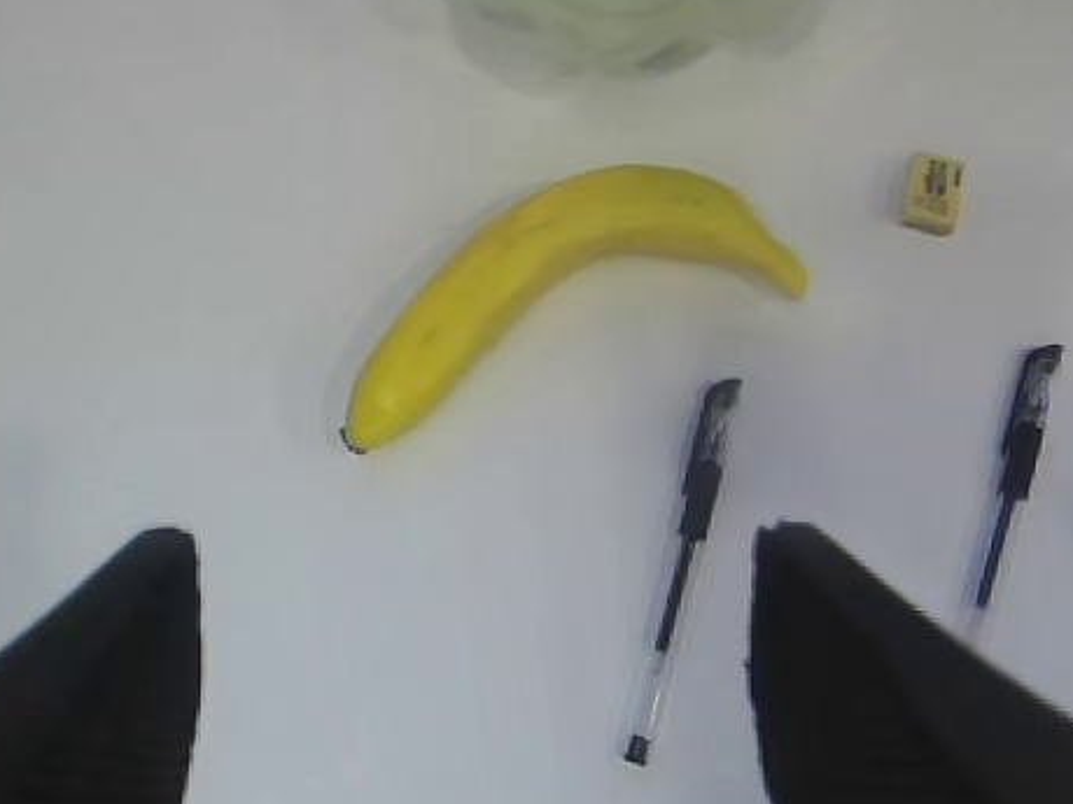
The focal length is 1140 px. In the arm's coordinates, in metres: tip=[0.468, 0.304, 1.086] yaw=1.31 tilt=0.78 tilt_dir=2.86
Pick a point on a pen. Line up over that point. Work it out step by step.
Pen: at (686, 565)
Going straight down, the gripper lands at: (445, 752)
Gap right in the picture ≈ 0.090 m
Gap up in the picture ≈ 0.067 m
Picture right, in the arm's axes = (cos(yaw), sin(yaw)) = (cos(1.31), sin(1.31)) = (0.258, 0.966)
Picture up, in the arm's axes = (-sin(yaw), cos(yaw)) = (-0.966, 0.258)
Move = gap right * picture right + gap up * picture up = 0.090 * (0.258, 0.966) + 0.067 * (-0.966, 0.258) = (-0.042, 0.104) m
Target = tip + move = (0.468, 0.304) + (-0.042, 0.104) = (0.426, 0.408) m
Length of the move = sqrt((-0.042)^2 + 0.104^2) = 0.112 m
Lined up to begin with (within 0.02 m)? 0.112 >= 0.02, so no
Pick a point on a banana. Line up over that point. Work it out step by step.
Banana: at (549, 273)
Going straight down, the gripper lands at: (445, 752)
Gap right in the picture ≈ 0.038 m
Gap up in the picture ≈ 0.179 m
Picture right, in the arm's axes = (cos(yaw), sin(yaw)) = (cos(1.31), sin(1.31)) = (0.258, 0.966)
Picture up, in the arm's axes = (-sin(yaw), cos(yaw)) = (-0.966, 0.258)
Move = gap right * picture right + gap up * picture up = 0.038 * (0.258, 0.966) + 0.179 * (-0.966, 0.258) = (-0.163, 0.083) m
Target = tip + move = (0.468, 0.304) + (-0.163, 0.083) = (0.305, 0.387) m
Length of the move = sqrt((-0.163)^2 + 0.083^2) = 0.183 m
Lined up to begin with (within 0.02 m)? 0.183 >= 0.02, so no
